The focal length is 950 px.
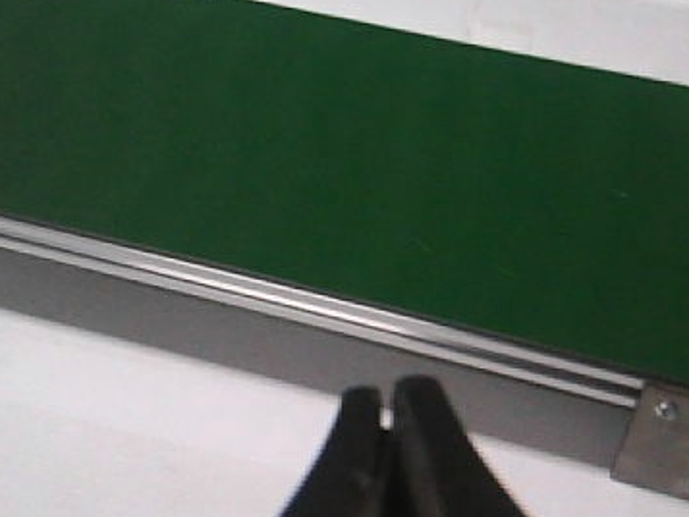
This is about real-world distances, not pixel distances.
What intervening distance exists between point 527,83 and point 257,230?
0.14 meters

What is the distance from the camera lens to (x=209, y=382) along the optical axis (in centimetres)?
40.2

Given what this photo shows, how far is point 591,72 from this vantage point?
0.41m

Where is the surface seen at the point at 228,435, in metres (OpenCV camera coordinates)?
(-0.046, 0.070, 0.388)

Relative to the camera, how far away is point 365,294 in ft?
1.13

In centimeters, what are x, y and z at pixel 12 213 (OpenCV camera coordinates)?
(-12.5, -1.7, 36.6)

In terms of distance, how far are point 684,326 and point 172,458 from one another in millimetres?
200

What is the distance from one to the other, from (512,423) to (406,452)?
0.30m

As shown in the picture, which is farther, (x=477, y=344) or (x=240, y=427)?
(x=240, y=427)

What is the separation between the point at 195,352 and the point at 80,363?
47 mm

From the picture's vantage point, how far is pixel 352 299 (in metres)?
0.34

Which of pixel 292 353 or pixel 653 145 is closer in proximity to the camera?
pixel 653 145

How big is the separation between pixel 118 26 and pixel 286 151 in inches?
4.35

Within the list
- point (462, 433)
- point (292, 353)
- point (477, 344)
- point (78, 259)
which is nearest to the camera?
point (462, 433)

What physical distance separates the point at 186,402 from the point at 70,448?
47 mm

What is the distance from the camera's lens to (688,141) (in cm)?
38.7

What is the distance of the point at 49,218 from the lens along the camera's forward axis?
1.194ft

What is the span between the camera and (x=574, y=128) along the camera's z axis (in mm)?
392

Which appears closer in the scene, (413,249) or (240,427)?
(413,249)

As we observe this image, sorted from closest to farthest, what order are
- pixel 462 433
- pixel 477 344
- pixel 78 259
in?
pixel 462 433 < pixel 477 344 < pixel 78 259

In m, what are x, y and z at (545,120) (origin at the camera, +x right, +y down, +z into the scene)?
(0.085, -0.058, 0.394)

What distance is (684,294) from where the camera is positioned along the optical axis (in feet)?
1.12

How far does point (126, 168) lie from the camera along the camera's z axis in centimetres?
38.0
